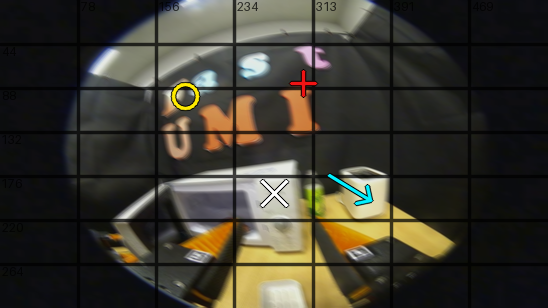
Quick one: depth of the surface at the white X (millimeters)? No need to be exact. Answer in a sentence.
I'd estimate 275mm.
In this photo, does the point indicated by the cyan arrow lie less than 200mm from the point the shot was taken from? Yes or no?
No.
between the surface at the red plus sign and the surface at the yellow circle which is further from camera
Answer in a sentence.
It's the surface at the yellow circle.
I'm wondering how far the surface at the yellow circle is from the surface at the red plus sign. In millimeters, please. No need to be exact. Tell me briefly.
Roughly 831mm in a straight line.
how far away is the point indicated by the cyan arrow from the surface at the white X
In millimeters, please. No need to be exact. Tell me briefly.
~310mm
